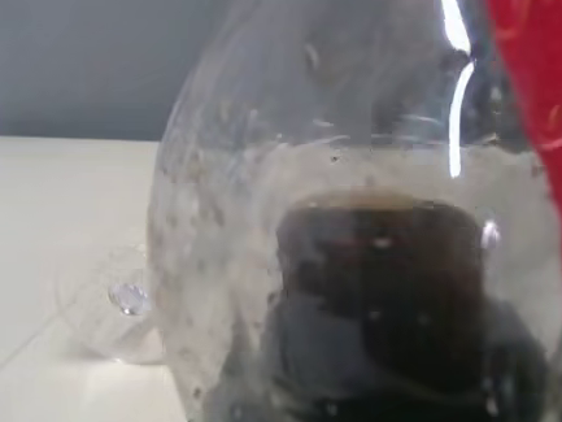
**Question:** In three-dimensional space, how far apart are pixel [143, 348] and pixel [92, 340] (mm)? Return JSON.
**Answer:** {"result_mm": 32}

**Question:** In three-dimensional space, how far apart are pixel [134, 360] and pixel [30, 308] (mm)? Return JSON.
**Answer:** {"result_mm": 97}

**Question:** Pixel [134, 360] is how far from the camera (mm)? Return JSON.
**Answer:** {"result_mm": 271}

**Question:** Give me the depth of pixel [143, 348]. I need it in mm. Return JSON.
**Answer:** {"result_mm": 279}

